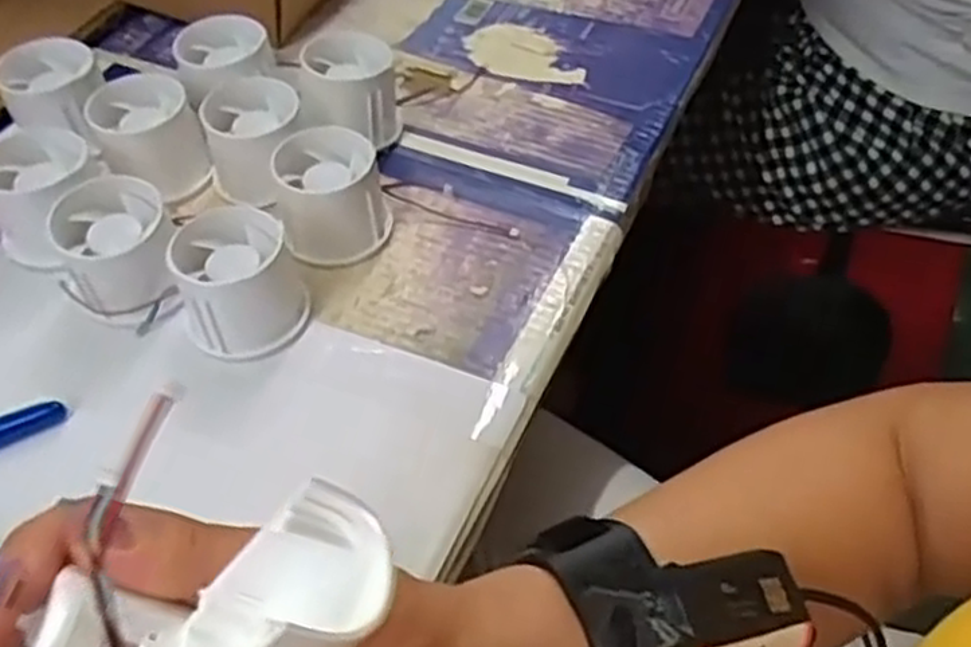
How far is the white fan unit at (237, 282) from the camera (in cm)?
43.9
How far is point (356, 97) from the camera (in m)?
0.509
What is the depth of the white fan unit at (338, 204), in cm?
47.8
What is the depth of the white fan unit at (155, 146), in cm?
50.8
